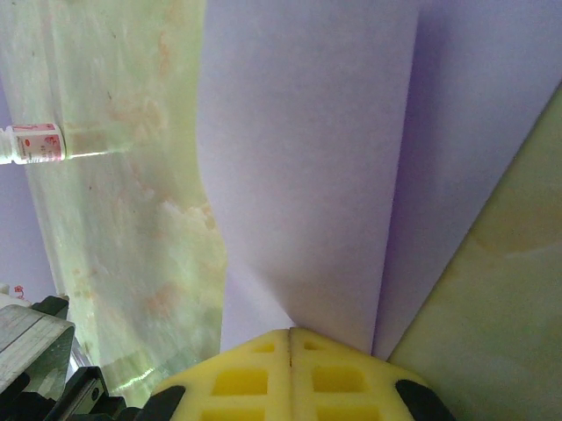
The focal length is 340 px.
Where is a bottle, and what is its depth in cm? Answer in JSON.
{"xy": [30, 144], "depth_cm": 25.2}
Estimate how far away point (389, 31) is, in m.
0.055
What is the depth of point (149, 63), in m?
0.127
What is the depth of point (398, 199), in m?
0.062
